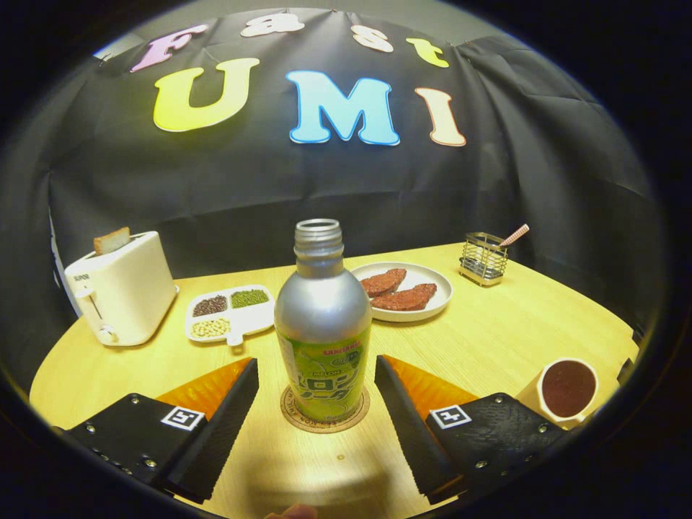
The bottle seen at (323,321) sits 0.119 meters from the camera.
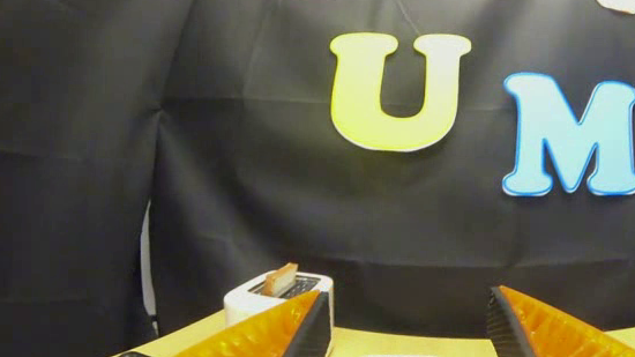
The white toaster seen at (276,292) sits 0.536 meters from the camera.
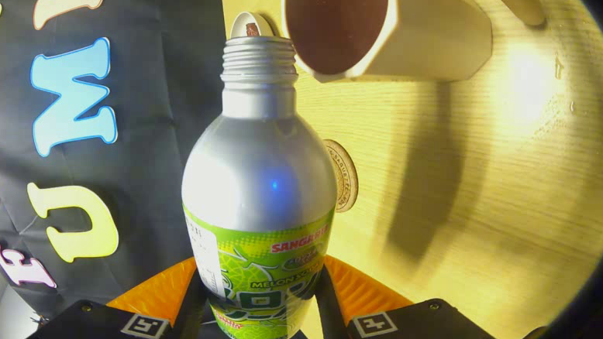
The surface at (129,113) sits 0.554 meters from the camera.
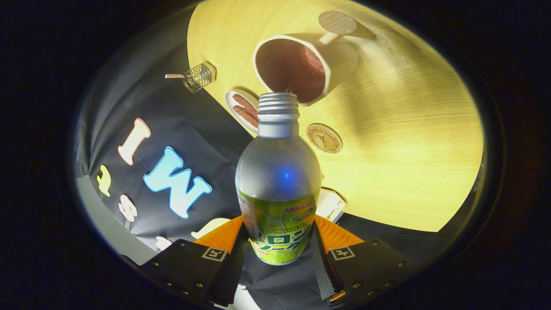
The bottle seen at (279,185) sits 0.079 meters from the camera.
